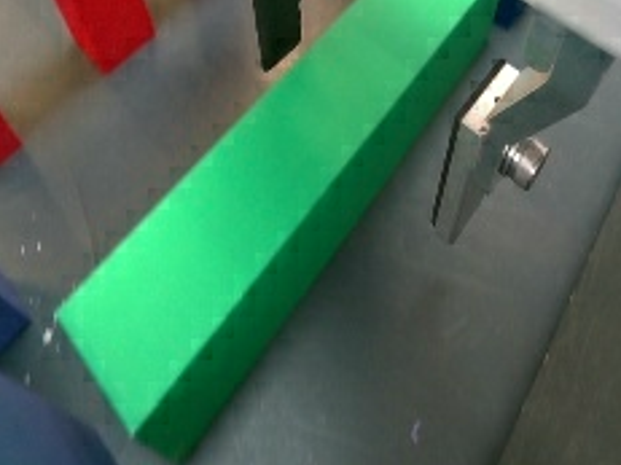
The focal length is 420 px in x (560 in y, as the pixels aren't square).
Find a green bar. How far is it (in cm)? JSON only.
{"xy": [181, 310], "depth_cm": 11.5}
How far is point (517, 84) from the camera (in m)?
0.10
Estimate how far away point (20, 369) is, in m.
0.14
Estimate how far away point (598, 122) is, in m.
0.19
